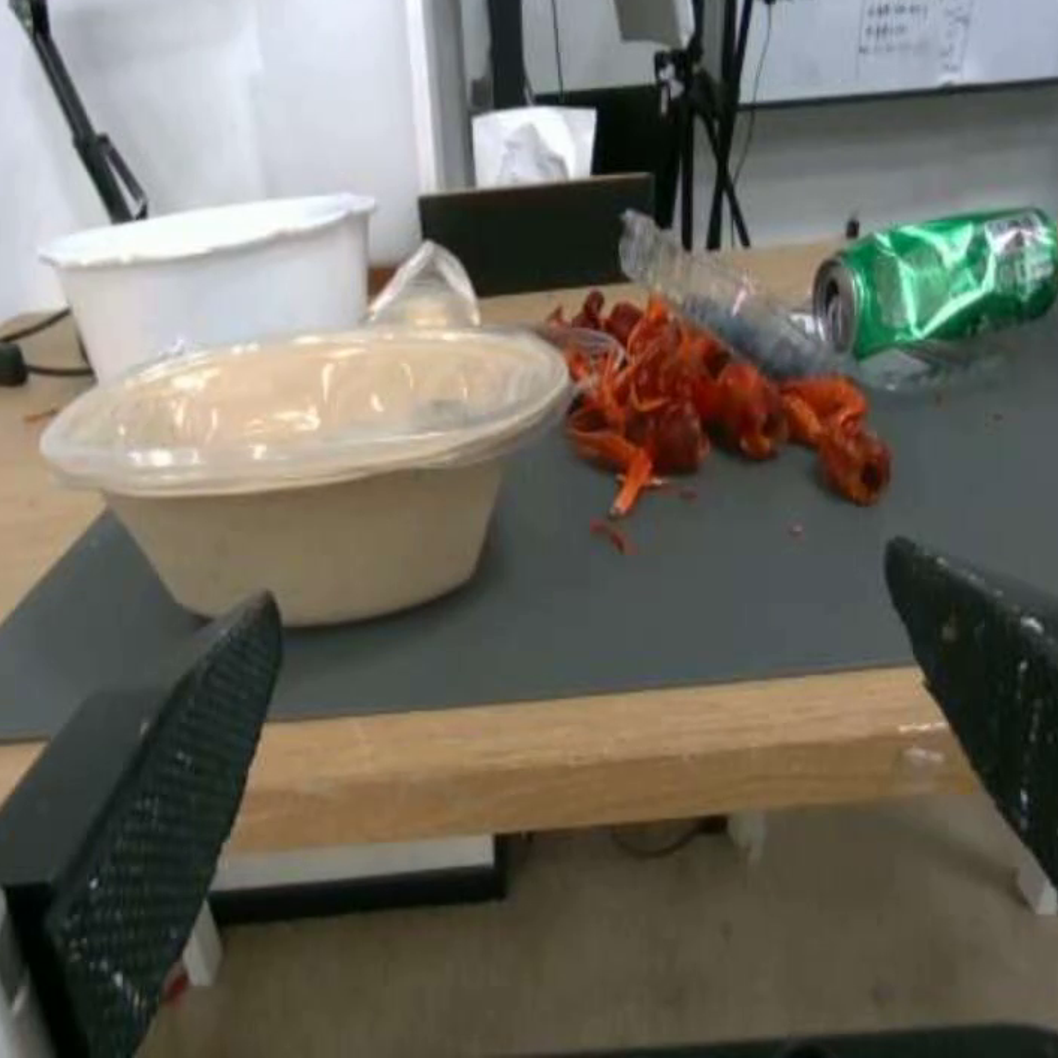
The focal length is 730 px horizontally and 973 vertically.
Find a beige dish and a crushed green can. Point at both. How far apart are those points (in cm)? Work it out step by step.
Beige dish: pixel (309, 491), depth ≈ 24.5 cm
Crushed green can: pixel (943, 277), depth ≈ 45.9 cm
Offset across the image ≈ 35.8 cm
Depth offset = 45.9 − 24.5 = 21.4 cm
Straight-line distance = √(offset across the image² + depth offset²) = √(35.8² + 21.4²) = 41.7 cm
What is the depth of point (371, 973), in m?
1.089
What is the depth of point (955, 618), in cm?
10.1
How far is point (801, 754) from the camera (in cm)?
22.8
